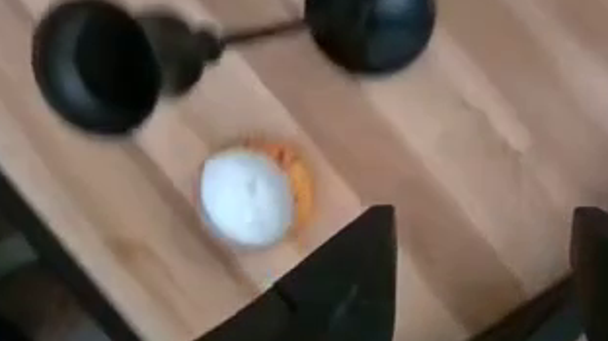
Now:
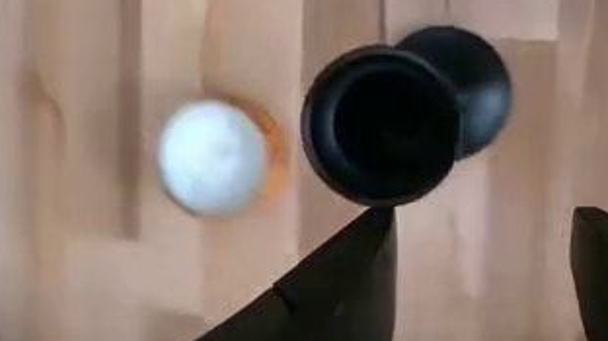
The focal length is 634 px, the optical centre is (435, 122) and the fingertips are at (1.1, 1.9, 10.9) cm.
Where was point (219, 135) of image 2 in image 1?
[238, 177]
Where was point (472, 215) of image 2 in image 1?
[476, 85]
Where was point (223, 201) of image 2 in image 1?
[278, 221]
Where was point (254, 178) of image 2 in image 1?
[285, 188]
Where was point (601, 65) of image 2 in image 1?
out of view
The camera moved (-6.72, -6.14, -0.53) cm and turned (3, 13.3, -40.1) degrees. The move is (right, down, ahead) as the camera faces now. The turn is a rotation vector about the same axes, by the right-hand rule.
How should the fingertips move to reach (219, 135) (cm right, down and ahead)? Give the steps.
In image 1: (238, 177)
Lens distortion: small
With the camera's turn undone = (238, 177) rotated by (-3, -13.3, 40.1) degrees = (74, 7)
Shift in x = 74 - 219 = -145 px
Pixels from centre = 74 - 435 = -361 px
Depth = (focal length * move right - pixels from centre * move ahead) / shift = (634 * (-6.72) - (-361) * (-0.53)) / (-145) = (-4260.48 - 191.33) / (-145) = -4451.81 / (-145) = 30.7 cm
Right of the camera = (x - centre x) * depth / focal length = (219 - 435) * 30.7 / 634 = -10.5 cm
Down from the camera = (y - centre y) * depth / focal length = (135 - 122) * 30.7 / 634 = 0.6 cm
Offset = (right, down, depth) - fingertips = (-10.5, 0.6, 30.7) - (1.1, 1.9, 10.9) = (-11.6, -1.3, 19.8) cm
Would closing now pinch that exact spot? no
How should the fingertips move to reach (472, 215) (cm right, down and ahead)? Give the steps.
In image 1: (476, 85)
Lens distortion: small
With the camera's turn undone = (476, 85) rotated by (-3, -13.3, 40.1) degrees = (343, 101)
Shift in x = 343 - 472 = -129 px
Pixels from centre = 343 - 435 = -92 px
Depth = (focal length * move right - pixels from centre * move ahead) / shift = (634 * (-6.72) - (-92) * (-0.53)) / (-129) = (-4260.48 - 48.76) / (-129) = -4309.24 / (-129) = 33.4 cm
Right of the camera = (x - centre x) * depth / focal length = (472 - 435) * 33.4 / 634 = 1.9 cm
Down from the camera = (y - centre y) * depth / focal length = (215 - 122) * 33.4 / 634 = 4.9 cm
Offset = (right, down, depth) - fingertips = (1.9, 4.9, 33.4) - (1.1, 1.9, 10.9) = (0.8, 3.0, 22.5) cm
Would closing now pinch that exact spot? no
